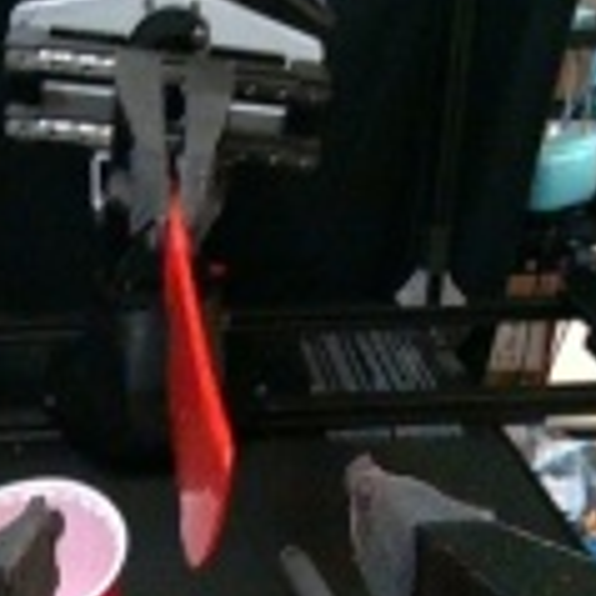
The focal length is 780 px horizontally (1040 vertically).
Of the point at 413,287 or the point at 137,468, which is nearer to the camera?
the point at 137,468

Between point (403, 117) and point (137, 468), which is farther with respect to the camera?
point (403, 117)

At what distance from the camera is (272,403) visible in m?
0.732

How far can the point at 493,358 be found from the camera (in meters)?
0.950

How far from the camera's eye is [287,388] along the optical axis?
2.589ft

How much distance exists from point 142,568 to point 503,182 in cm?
56.0

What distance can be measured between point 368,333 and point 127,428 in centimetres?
34.2

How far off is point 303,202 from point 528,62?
258mm

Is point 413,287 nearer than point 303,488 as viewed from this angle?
No

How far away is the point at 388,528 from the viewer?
13.1cm

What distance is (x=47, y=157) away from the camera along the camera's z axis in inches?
32.17

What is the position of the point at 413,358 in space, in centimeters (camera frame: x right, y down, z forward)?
(12.2, 5.1, 87.0)

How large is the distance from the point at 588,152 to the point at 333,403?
1.583 ft

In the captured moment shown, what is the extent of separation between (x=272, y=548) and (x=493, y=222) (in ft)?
1.552

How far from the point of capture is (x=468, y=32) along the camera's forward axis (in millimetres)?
884

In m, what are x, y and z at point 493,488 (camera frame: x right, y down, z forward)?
(0.162, 0.121, 0.679)

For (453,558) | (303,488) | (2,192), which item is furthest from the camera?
(2,192)

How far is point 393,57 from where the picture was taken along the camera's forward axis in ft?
2.904

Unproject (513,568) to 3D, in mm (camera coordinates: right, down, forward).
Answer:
(27, 26, 102)

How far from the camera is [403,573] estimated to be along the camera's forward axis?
0.127 metres

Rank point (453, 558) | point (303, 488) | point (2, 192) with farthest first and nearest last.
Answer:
point (2, 192) → point (303, 488) → point (453, 558)

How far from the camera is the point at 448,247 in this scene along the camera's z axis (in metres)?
0.952

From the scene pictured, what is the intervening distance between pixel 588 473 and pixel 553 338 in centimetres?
17.8
